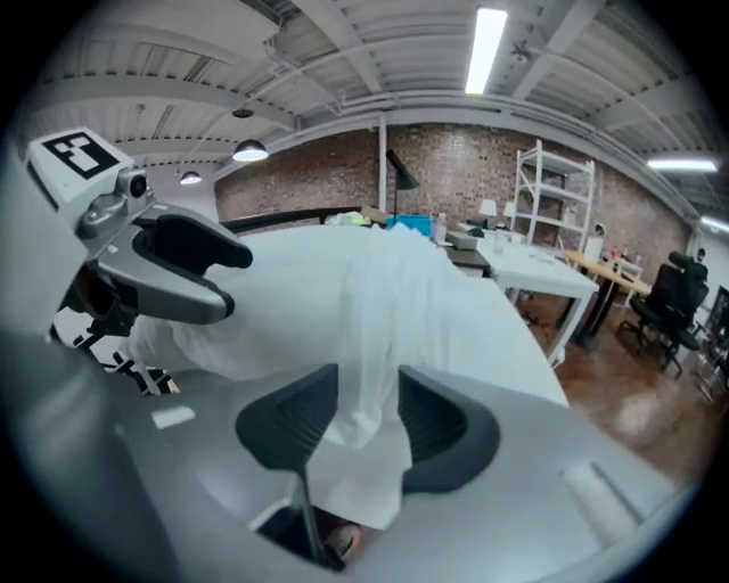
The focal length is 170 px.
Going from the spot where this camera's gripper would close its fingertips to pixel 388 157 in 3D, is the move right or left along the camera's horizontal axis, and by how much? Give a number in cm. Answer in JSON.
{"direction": "right", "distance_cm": 10.9}

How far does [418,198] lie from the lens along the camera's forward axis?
255.5cm

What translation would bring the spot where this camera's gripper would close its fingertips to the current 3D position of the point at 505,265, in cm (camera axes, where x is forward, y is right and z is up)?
(52.9, 61.7, 13.0)

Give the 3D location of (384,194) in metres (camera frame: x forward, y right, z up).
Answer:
(2.610, 0.288, 1.458)

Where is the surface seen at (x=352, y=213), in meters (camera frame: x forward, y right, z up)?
(0.913, -0.079, 0.389)

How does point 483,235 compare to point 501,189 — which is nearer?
point 483,235

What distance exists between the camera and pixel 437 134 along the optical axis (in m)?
2.041

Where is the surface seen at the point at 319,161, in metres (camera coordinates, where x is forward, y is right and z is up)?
(2.849, -0.913, 2.366)

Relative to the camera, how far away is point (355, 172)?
273.0cm

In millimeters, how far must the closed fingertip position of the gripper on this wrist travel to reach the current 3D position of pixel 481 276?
804

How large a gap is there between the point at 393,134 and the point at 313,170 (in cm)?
165.1

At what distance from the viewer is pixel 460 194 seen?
2294 mm

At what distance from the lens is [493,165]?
1927 mm

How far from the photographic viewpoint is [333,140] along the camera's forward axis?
2602 millimetres

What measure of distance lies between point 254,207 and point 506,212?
5323mm

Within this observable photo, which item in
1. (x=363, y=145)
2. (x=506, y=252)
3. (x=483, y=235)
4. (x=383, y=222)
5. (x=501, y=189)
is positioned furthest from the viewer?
(x=363, y=145)

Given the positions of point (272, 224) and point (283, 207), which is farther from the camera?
point (283, 207)

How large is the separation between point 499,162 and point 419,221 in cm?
235.6

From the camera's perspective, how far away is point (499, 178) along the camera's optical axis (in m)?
1.969

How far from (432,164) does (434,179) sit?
0.787 ft

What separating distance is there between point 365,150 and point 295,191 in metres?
1.714

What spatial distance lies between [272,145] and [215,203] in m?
3.553

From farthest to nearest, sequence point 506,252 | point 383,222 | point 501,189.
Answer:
point 501,189 > point 383,222 > point 506,252

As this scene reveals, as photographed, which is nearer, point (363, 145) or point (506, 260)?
point (506, 260)

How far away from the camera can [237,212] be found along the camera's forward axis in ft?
13.738

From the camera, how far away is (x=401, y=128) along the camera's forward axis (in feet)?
7.126
